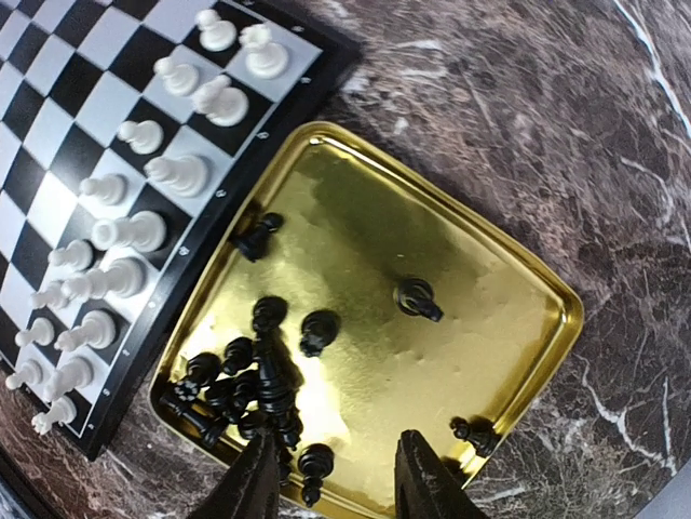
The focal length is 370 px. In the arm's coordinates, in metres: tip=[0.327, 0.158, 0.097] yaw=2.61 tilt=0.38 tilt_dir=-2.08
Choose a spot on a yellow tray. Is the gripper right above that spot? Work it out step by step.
Yellow tray: pixel (368, 226)
Where the gripper would land: (339, 354)
Offset right in the image ≈ 0.014 m
Offset up in the image ≈ 0.063 m
Image right, in the arm's axes = (cos(yaw), sin(yaw)) = (cos(2.61), sin(2.61)) = (-0.862, 0.507)
Image up, in the arm's axes = (-sin(yaw), cos(yaw)) = (-0.507, -0.862)
Move = offset right · image right + offset up · image up = 0.014 · (-0.862, 0.507) + 0.063 · (-0.507, -0.862) = (-0.044, -0.047) m
Goal = tip + move = (0.327, 0.158) + (-0.044, -0.047) = (0.283, 0.111) m
Length of the move = √((-0.044)² + (-0.047)²) = 0.064 m
Lined up (within 0.02 m)? 0.064 ≥ 0.02, so no
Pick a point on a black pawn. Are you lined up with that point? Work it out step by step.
Black pawn: pixel (315, 464)
Where the gripper would land: (339, 354)
Offset right in the image ≈ -0.013 m
Offset up in the image ≈ -0.061 m
Image right, in the arm's axes = (cos(yaw), sin(yaw)) = (cos(2.61), sin(2.61)) = (-0.862, 0.507)
Image up, in the arm's axes = (-sin(yaw), cos(yaw)) = (-0.507, -0.862)
Move = offset right · image right + offset up · image up = -0.013 · (-0.862, 0.507) + (-0.061) · (-0.507, -0.862) = (0.042, 0.046) m
Goal = tip + move = (0.327, 0.158) + (0.042, 0.046) = (0.369, 0.204) m
Length of the move = √(0.042² + 0.046²) = 0.062 m
Lined up (within 0.02 m)? 0.062 ≥ 0.02, so no
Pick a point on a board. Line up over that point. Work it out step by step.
Board: pixel (78, 58)
Where the gripper would land: (339, 354)
Offset right in the image ≈ -0.145 m
Offset up in the image ≈ 0.163 m
Image right, in the arm's axes = (cos(yaw), sin(yaw)) = (cos(2.61), sin(2.61)) = (-0.862, 0.507)
Image up, in the arm's axes = (-sin(yaw), cos(yaw)) = (-0.507, -0.862)
Move = offset right · image right + offset up · image up = -0.145 · (-0.862, 0.507) + 0.163 · (-0.507, -0.862) = (0.042, -0.214) m
Goal = tip + move = (0.327, 0.158) + (0.042, -0.214) = (0.369, -0.056) m
Length of the move = √(0.042² + (-0.214)²) = 0.218 m
Lined up before the move (within 0.02 m)? 0.218 ≥ 0.02, so no
